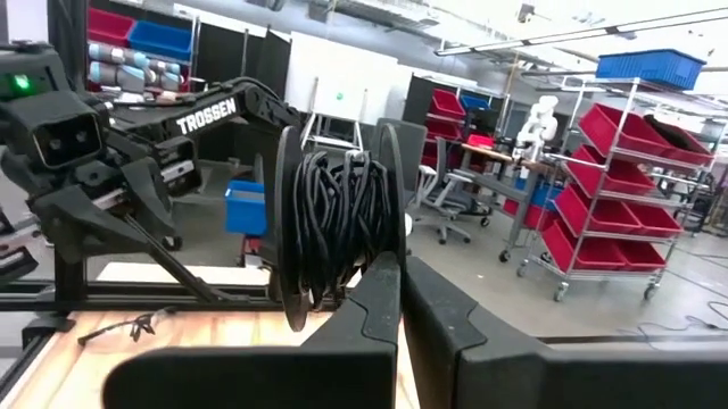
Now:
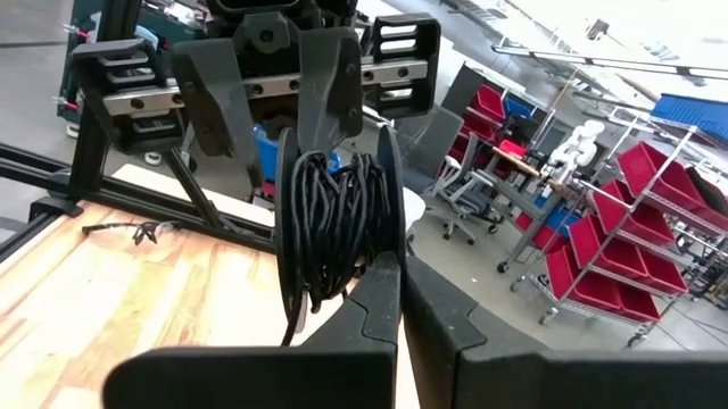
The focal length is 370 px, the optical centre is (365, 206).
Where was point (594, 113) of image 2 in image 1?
[546, 87]
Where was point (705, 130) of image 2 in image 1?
[648, 78]
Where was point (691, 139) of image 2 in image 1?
[638, 90]
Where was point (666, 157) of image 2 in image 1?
[621, 112]
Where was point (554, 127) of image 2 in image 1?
[515, 109]
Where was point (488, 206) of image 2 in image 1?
[474, 201]
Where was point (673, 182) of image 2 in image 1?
[636, 133]
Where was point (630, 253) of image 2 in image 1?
[618, 210]
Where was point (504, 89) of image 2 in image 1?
[457, 88]
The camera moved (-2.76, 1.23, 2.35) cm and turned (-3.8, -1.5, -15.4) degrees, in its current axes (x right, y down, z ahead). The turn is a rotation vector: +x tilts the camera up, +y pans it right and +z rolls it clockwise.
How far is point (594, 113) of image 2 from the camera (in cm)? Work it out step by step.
In image 1: (546, 87)
Lens distortion: small
With the camera's turn undone = (546, 87) rotated by (3.8, 1.5, 15.4) degrees = (591, 114)
Parallax in x = 591 - 594 = -3 px, too small to triangulate
Estimated depth ≈ 513.4 cm
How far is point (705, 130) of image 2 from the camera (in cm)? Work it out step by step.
In image 1: (648, 78)
Lens distortion: small
With the camera's turn undone = (648, 78) rotated by (3.8, 1.5, 15.4) degrees = (698, 132)
Parallax in x = 698 - 705 = -7 px, too small to triangulate
Estimated depth ≈ 239.9 cm
